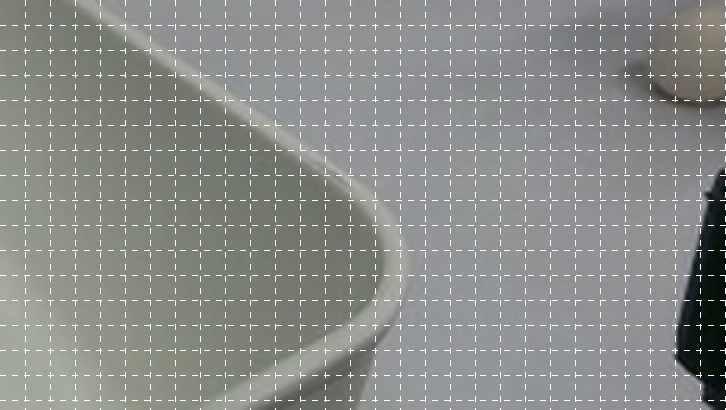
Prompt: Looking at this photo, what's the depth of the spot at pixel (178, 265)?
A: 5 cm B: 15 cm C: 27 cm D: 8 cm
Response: B: 15 cm

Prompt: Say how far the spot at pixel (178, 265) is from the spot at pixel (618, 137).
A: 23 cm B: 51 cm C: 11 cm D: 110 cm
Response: A: 23 cm

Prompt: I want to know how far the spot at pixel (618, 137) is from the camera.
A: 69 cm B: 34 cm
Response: B: 34 cm

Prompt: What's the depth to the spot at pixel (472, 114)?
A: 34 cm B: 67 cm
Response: A: 34 cm

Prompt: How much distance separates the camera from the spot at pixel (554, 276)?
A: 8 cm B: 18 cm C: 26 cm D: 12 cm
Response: C: 26 cm

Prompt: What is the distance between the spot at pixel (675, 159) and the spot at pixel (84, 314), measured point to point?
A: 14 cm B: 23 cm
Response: B: 23 cm

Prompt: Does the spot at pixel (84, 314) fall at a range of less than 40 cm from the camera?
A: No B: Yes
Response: B: Yes

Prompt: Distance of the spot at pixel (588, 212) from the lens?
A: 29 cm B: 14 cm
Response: A: 29 cm

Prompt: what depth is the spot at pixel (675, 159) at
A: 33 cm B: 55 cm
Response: A: 33 cm

